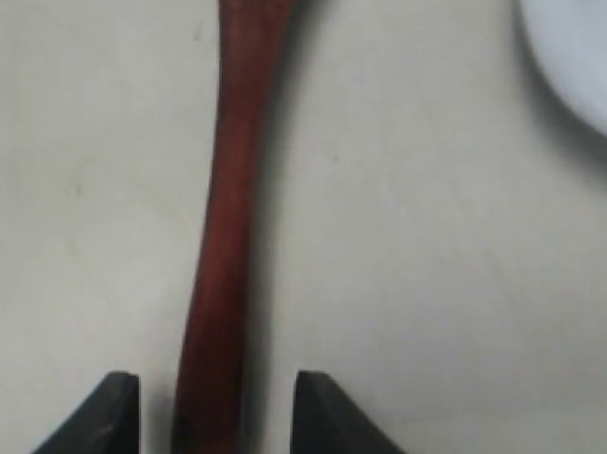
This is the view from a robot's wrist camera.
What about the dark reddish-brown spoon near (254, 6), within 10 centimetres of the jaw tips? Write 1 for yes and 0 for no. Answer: 1
